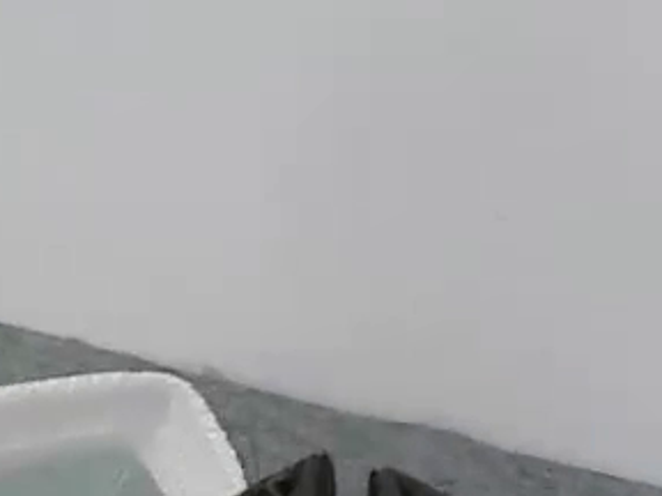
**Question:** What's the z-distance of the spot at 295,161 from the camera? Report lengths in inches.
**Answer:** about 19 in

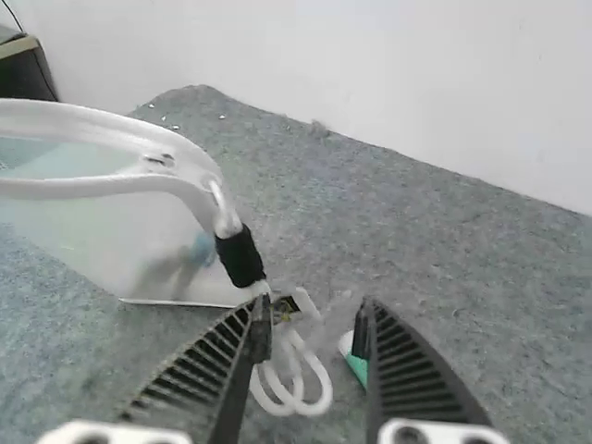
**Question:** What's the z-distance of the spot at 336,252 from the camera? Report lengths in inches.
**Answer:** about 14 in

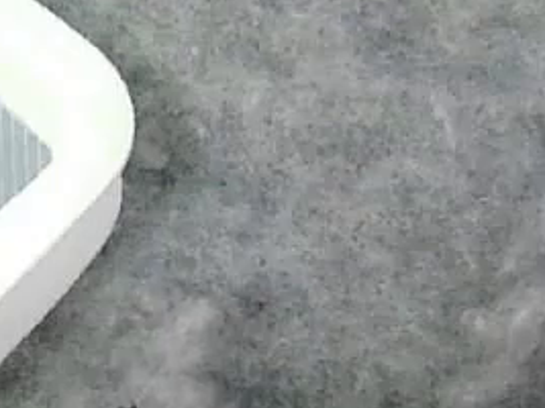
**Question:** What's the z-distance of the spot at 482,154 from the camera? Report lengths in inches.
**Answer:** about 7 in

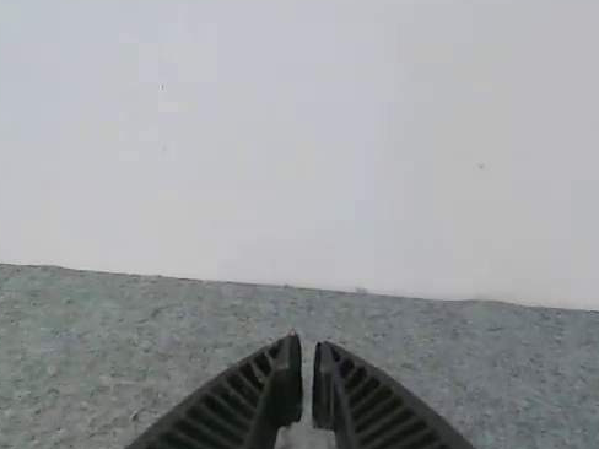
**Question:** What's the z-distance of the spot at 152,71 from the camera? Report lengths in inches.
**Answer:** about 19 in

